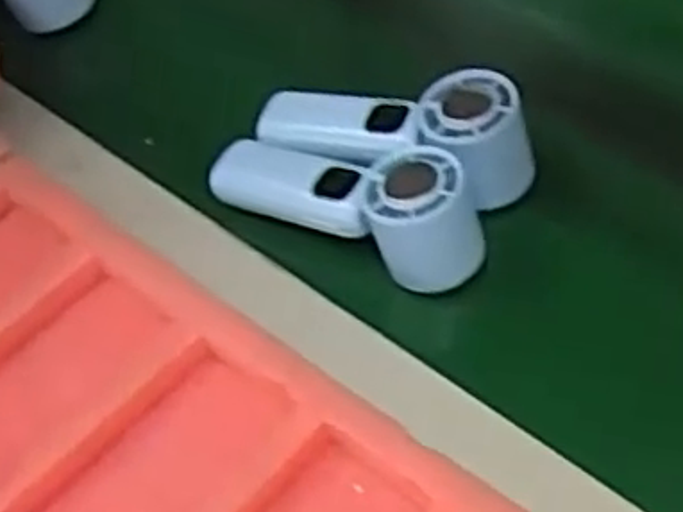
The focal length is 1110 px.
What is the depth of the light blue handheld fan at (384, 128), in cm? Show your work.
Edges: (272, 95), (535, 181)
Real size: about 15.0 cm
Apparent size = sqrt((535 - 272)^2 + (181 - 95)^2) = 277 px
Distance from the camera = focal length * real size / apparent size = 1110 * 15.0 / 277 = 60.1 cm
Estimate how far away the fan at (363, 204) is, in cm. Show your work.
Edges: (232, 143), (485, 263)
Real size: about 14.8 cm
Apparent size = sqrt((485 - 232)^2 + (263 - 143)^2) = 280 px
Distance from the camera = focal length * real size / apparent size = 1110 * 14.8 / 280 = 58.7 cm
